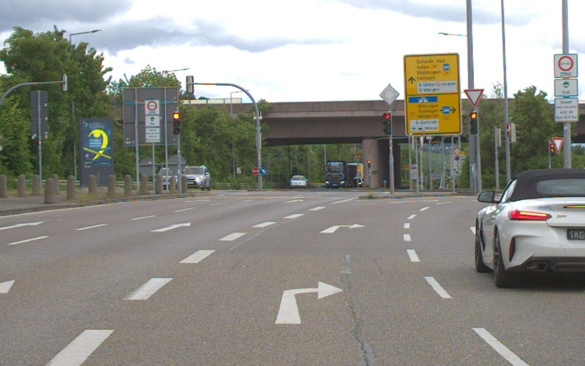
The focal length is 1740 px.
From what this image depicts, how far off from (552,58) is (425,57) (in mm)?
26913

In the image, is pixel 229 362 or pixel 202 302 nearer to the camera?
pixel 229 362

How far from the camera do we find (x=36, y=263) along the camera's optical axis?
23.5m

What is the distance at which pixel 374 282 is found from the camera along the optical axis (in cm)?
2032

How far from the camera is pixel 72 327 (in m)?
15.0

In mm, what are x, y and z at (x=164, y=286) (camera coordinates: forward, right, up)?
(19545, -1424, -1149)

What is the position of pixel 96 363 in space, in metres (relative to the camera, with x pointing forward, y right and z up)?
(12.47, -1.39, -1.27)

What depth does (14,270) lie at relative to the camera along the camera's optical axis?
21.9m

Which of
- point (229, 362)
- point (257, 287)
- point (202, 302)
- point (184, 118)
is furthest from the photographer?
point (184, 118)

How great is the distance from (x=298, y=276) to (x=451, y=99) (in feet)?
161

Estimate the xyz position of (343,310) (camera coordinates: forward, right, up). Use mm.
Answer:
(16815, 491, -1215)

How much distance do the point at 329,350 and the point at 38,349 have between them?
2.21 metres

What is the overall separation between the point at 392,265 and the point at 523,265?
5.17 meters

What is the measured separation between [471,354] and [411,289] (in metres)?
5.91

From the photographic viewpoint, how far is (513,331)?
1485 cm

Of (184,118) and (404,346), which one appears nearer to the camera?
(404,346)

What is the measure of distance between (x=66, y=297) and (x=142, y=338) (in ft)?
13.0

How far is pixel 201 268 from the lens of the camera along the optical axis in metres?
22.5

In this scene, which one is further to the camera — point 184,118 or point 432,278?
point 184,118

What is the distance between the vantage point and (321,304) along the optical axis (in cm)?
1741

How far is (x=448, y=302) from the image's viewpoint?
17622mm

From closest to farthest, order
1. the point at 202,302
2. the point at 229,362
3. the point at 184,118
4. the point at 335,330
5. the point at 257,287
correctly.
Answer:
the point at 229,362
the point at 335,330
the point at 202,302
the point at 257,287
the point at 184,118

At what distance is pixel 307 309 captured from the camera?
16733 millimetres
